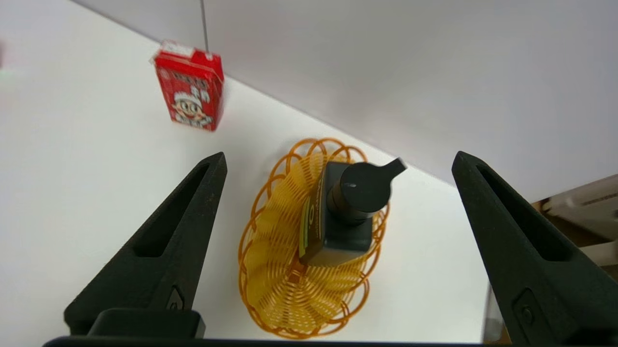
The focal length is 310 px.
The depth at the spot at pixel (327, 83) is 0.33 m.
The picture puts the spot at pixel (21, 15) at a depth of 0.35 m.
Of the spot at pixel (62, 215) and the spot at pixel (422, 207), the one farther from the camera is the spot at pixel (422, 207).
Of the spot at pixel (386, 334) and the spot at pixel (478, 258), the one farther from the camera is the spot at pixel (478, 258).
